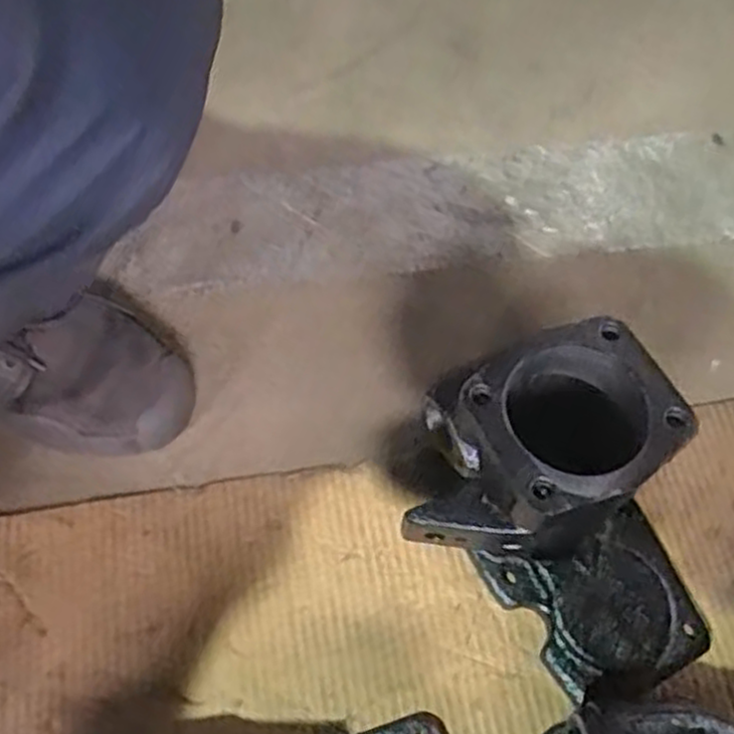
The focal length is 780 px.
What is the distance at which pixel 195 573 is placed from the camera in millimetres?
475

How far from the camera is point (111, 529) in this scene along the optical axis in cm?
48.4

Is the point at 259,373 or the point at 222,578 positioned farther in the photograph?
the point at 259,373

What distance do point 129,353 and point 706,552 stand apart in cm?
38.2

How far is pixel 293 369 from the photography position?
554 mm

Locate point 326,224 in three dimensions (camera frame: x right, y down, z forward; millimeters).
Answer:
(-31, -108, 598)

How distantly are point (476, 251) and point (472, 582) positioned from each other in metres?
0.246

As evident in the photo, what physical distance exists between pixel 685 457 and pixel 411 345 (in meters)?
0.197

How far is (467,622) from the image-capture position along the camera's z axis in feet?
1.517

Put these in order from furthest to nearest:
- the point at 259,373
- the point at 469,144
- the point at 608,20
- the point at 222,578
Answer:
the point at 608,20 → the point at 469,144 → the point at 259,373 → the point at 222,578

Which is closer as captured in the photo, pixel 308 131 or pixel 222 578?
pixel 222 578

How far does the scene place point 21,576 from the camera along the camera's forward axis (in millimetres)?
469

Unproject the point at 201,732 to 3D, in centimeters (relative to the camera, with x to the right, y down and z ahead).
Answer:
(-9.3, 20.4, 43.4)

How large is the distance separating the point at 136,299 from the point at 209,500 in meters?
0.159

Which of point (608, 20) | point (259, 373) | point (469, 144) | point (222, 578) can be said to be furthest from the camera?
point (608, 20)

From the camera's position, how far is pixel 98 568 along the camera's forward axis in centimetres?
47.3

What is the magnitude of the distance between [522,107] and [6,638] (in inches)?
21.28

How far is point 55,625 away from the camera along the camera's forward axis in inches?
18.04

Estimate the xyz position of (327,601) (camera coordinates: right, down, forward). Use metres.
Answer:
(-0.024, 0.141, 0.468)

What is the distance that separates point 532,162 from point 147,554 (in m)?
0.401

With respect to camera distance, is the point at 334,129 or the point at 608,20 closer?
the point at 334,129

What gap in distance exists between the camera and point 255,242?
1.942 ft

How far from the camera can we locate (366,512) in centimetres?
49.2
